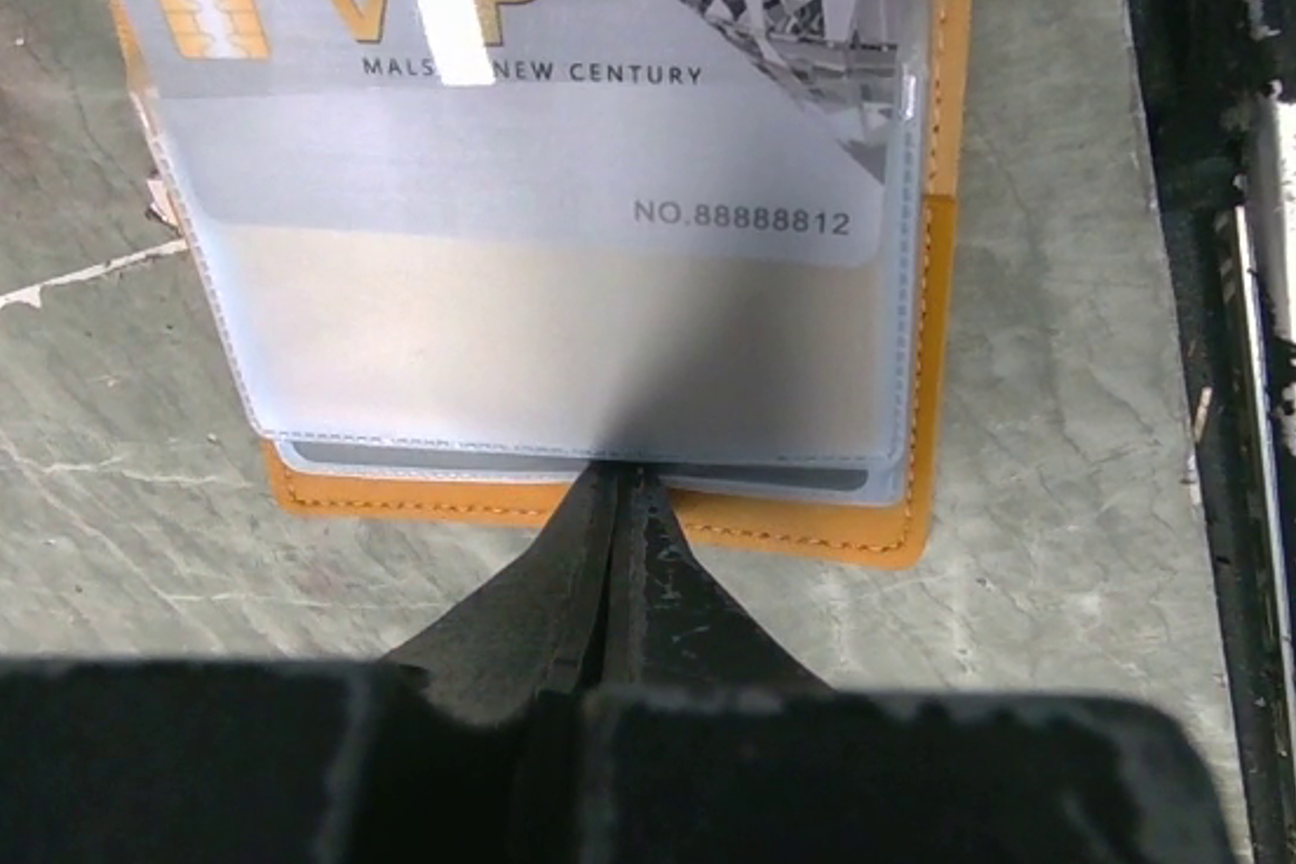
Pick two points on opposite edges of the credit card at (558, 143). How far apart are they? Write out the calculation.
Actual size ≈ 9.1 cm
Endpoints: (154, 132), (922, 153)
Size in pixels = √((922 − 154)² + (153 − 132)²) = 768 px
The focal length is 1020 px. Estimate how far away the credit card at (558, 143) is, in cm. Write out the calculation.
Distance from the camera = focal length × actual size ÷ size in pixels = 1020 × 9.1 ÷ 768 = 12.1 cm
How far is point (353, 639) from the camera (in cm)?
19.5
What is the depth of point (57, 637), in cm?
22.2
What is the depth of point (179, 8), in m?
0.113
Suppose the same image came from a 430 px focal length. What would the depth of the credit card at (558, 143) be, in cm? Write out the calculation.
Distance from the camera = focal length × actual size ÷ size in pixels = 430 × 9.1 ÷ 768 = 5.1 cm
